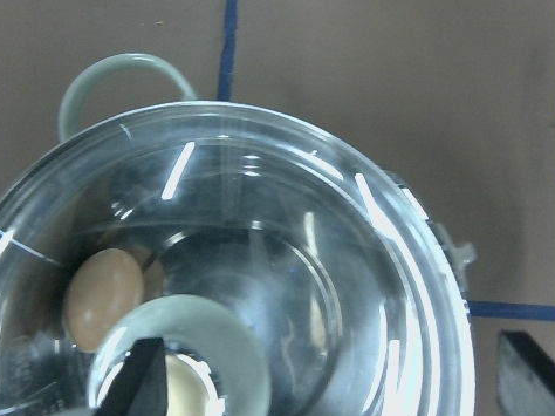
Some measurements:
pre-approach fingertip alignment for the lid @ x=244, y=209: 38 mm left and 3 mm up
the egg @ x=105, y=290 along-axis distance ahead of gripper: 140 mm
the lid @ x=244, y=209 along-axis distance ahead of gripper: 170 mm
fingertip-to-egg @ x=105, y=290 lateral offset: 113 mm left
